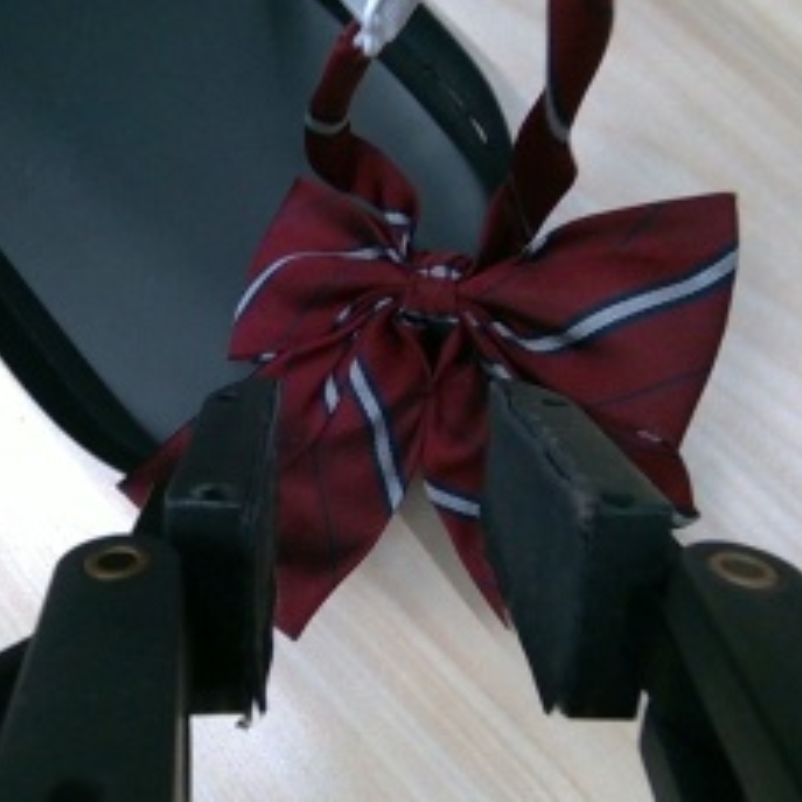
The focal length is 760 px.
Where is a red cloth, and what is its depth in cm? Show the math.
Position in the image: (383, 323)
Edges: (236, 335), (733, 251)
Size in the image = √((733 − 236)² + (335 − 251)²) = 504 px
Physical size ≈ 12.8 cm
Distance from the camera = focal length × physical size ÷ size in the image = 760 × 12.8 ÷ 504 = 19.3 cm
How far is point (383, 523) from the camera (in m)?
0.183
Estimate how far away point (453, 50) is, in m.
0.219
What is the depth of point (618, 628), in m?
0.073
